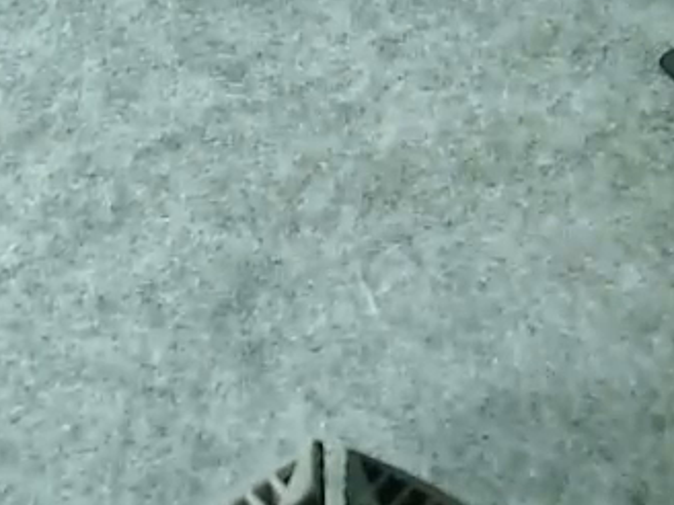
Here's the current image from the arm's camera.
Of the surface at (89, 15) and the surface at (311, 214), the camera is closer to the surface at (311, 214).
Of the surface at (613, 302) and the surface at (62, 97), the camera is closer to the surface at (613, 302).
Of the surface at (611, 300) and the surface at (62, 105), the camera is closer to the surface at (611, 300).
